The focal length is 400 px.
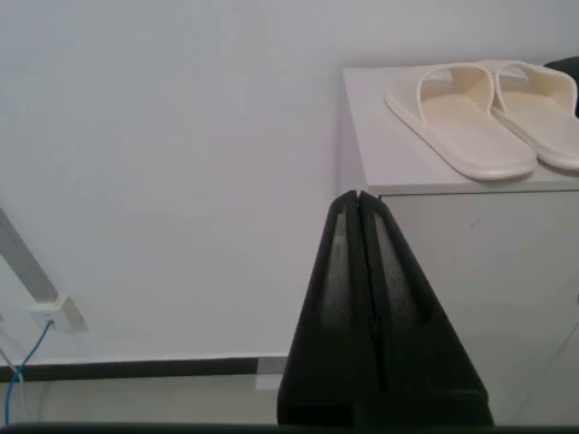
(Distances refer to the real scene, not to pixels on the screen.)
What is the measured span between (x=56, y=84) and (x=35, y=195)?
17.4 cm

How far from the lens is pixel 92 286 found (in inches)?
26.86

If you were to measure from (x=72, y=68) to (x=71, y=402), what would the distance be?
67.0 cm

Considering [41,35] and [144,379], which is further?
[144,379]

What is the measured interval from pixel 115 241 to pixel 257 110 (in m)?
0.31

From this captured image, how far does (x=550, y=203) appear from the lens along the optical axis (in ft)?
0.89

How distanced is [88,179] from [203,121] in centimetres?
18.4

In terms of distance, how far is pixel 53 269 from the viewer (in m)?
0.66

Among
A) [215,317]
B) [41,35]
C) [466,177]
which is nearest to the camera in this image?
[466,177]

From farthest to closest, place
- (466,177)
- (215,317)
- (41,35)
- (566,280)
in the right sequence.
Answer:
(215,317) > (41,35) > (566,280) > (466,177)

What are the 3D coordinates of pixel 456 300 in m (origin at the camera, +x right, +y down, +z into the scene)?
(0.146, 0.074, 0.333)

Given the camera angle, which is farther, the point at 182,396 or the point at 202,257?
the point at 182,396

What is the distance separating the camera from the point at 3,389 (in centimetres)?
84.5

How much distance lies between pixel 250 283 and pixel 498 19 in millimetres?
514

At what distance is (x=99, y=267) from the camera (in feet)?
2.15

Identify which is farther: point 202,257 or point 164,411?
point 164,411

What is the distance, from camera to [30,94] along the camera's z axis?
19.26 inches

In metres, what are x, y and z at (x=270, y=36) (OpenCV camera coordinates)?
(-0.020, -0.200, 0.443)

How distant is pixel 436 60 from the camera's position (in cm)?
45.3

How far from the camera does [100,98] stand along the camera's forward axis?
489 mm

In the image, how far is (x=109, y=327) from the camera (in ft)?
2.46

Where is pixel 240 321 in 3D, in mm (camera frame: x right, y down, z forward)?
(-88, 193, 737)

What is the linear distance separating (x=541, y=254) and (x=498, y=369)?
0.594 feet
